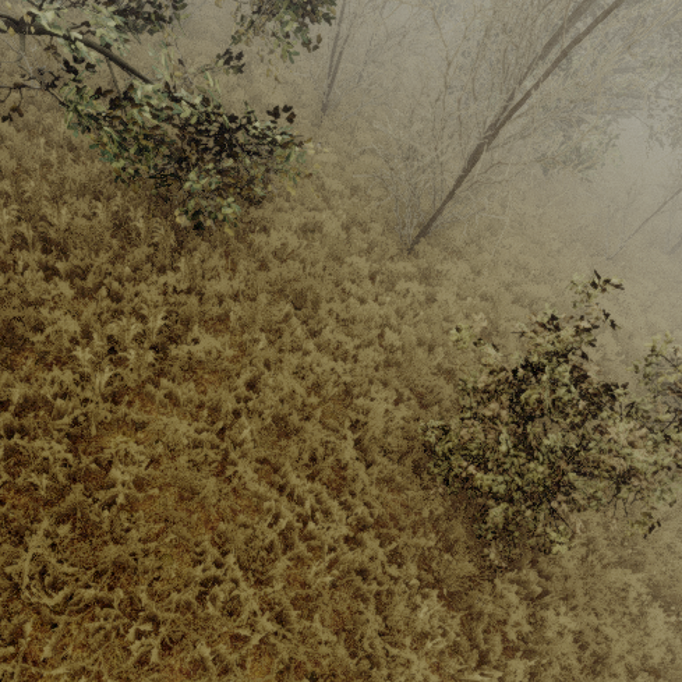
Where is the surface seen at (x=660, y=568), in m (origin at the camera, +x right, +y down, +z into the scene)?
(4.42, 3.15, 6.34)

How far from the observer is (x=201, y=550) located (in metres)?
4.74

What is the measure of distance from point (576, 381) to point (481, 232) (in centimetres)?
802

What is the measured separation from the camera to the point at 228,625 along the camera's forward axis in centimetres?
442

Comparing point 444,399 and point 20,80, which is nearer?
point 444,399

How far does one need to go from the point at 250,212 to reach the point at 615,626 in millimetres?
8334

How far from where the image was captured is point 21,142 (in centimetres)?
766

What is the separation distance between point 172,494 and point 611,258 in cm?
1433

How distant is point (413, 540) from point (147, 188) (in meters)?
7.40

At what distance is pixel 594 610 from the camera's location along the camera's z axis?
589 cm

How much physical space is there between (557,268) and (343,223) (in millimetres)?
6311

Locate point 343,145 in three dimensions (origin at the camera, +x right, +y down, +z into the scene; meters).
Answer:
(0.07, -5.40, 12.24)

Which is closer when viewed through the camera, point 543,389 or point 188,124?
point 543,389

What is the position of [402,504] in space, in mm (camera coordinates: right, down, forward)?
(828, 2216, 6130)

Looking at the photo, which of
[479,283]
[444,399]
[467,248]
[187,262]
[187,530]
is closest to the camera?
[187,530]

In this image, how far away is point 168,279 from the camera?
651 cm

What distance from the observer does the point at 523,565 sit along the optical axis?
19.3ft

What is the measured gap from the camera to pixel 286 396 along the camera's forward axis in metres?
6.17

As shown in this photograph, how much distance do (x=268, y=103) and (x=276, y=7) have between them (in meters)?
6.73

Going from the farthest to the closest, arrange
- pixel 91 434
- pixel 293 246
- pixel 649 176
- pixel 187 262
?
pixel 649 176
pixel 293 246
pixel 187 262
pixel 91 434

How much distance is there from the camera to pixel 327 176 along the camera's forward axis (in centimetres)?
1096

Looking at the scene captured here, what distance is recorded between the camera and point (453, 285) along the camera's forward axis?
31.6 ft
